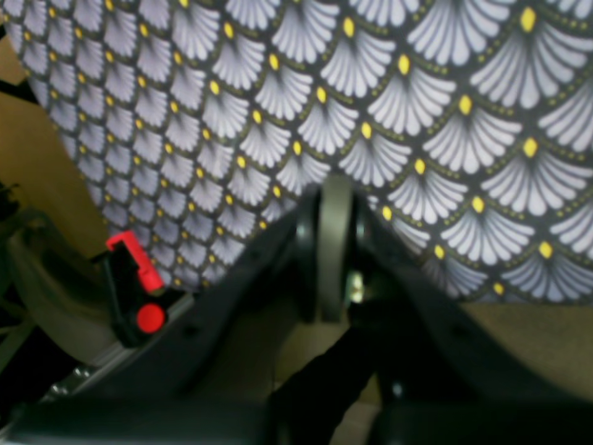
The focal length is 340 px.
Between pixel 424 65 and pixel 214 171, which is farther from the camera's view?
pixel 214 171

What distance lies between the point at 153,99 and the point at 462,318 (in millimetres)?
205

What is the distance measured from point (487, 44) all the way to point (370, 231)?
0.074m

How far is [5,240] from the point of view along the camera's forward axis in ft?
3.650

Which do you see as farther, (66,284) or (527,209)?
(66,284)

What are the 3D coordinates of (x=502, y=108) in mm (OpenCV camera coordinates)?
(70, -39, 108)

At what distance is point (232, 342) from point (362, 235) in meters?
0.047

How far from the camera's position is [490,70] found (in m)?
0.106

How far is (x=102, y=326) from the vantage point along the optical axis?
3.483ft

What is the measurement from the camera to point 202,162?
0.206 metres

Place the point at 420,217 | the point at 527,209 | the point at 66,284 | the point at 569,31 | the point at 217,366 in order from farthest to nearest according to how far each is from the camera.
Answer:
1. the point at 66,284
2. the point at 420,217
3. the point at 527,209
4. the point at 569,31
5. the point at 217,366

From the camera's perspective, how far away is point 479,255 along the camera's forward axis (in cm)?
13.1

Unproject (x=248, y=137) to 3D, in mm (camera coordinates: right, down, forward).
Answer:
(-25, -44, 179)

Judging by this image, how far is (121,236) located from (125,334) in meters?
0.078

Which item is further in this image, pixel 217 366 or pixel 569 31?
pixel 569 31

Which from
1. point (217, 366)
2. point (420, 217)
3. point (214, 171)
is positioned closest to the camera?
point (217, 366)

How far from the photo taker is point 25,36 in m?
0.251

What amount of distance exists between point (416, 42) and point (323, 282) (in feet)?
0.297

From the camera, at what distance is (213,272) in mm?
245

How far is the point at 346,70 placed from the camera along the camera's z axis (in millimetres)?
135

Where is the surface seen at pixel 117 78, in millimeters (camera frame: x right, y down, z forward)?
(-110, -88, 217)

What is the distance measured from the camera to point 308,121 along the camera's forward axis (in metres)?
0.154

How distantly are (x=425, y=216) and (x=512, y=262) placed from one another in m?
0.038
